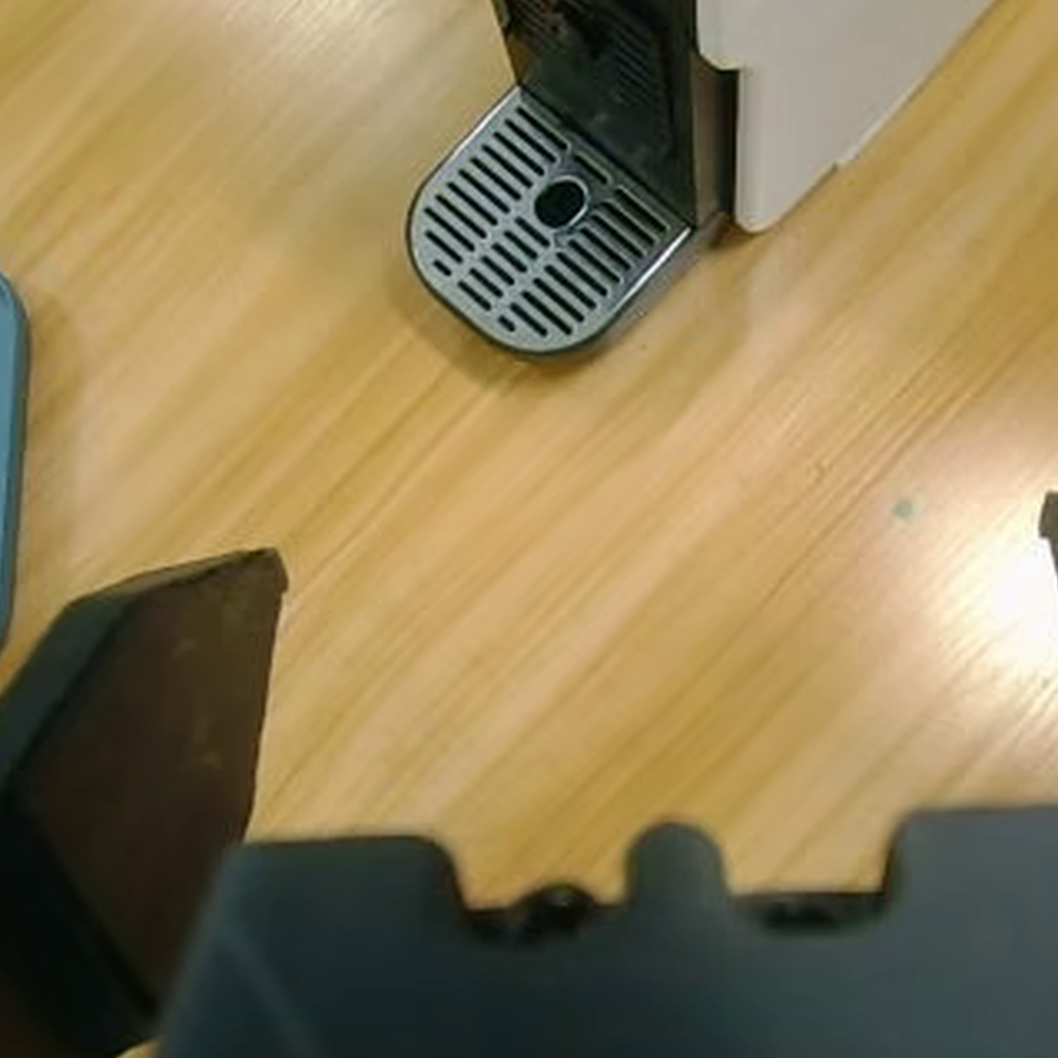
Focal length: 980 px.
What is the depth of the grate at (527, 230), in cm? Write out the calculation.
True size ~ 8.4 cm
Endpoints: (444, 160), (622, 310)
Size in pixels = sqrt((622 - 444)**2 + (310 - 160)**2) = 233 px
Distance from the camera = focal length * true size / size in pixels = 980 * 8.4 / 233 = 35.3 cm
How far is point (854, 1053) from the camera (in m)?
0.047
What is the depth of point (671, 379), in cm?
35.6
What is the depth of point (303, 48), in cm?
38.1
